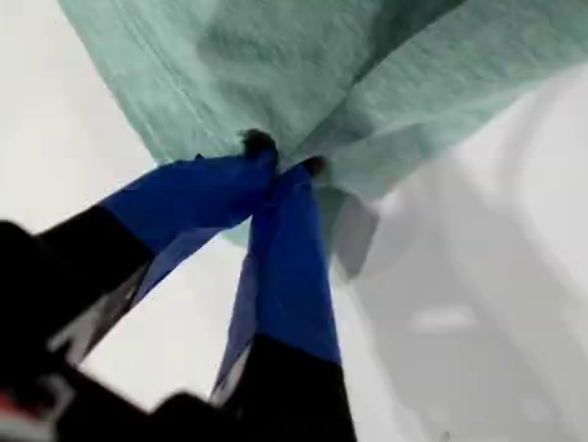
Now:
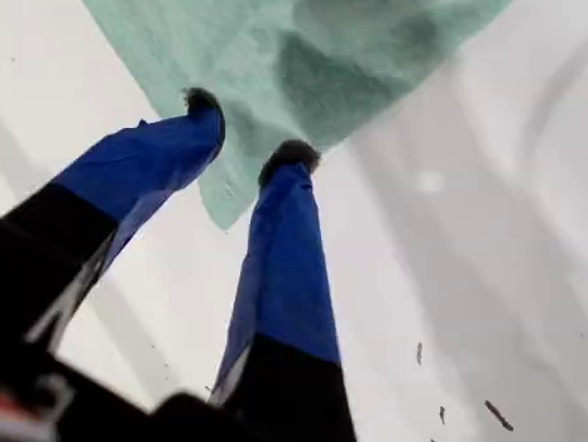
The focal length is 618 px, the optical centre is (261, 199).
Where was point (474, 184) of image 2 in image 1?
[526, 252]
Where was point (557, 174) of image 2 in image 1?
out of view
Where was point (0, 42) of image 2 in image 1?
out of view
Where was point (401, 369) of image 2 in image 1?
[387, 436]
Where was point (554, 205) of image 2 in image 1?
out of view
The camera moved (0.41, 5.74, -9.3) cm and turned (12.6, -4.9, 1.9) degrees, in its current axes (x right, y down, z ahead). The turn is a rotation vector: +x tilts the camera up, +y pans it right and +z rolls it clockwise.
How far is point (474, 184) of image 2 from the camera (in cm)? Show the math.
Match in image 1: (526, 252)
Lens distortion: small
With the camera's turn undone = (526, 252) rotated by (-12.6, 4.9, -1.9) degrees = (609, 389)
Shift in y = 389 - 184 = 205 px
Pixels from centre = 389 - 199 = 190 px
Depth = (focal length * move down - pixels from centre * move ahead) / shift = (618 * 5.74 - 190 * (-9.3)) / 205 = (3547.32 - (-1767)) / 205 = 5314.32 / 205 = 25.9 cm
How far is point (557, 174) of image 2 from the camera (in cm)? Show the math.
Match in image 1: out of view, so can't triangulate
Estimated depth ~ 24.3 cm
